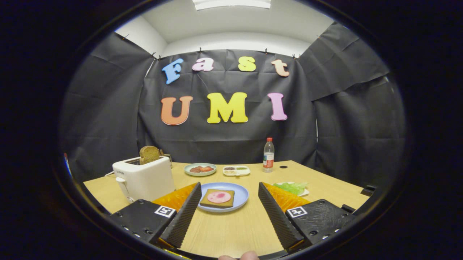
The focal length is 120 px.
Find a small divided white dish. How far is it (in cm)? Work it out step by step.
Position in the image: (236, 170)
Edges: (222, 171), (250, 170)
Apparent size = sqrt((250 - 222)^2 + (171 - 170)^2) = 28 px
Actual size ≈ 16.3 cm
Depth = focal length * actual size / apparent size = 120 * 16.3 / 28 = 69.9 cm
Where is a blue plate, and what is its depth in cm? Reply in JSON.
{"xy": [241, 196], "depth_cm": 34.7}
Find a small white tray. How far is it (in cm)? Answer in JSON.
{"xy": [304, 193], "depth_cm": 31.1}
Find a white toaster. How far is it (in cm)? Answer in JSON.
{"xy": [144, 178], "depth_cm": 20.6}
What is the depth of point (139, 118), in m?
0.83
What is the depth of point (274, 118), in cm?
103.3
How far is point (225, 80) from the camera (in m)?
1.02
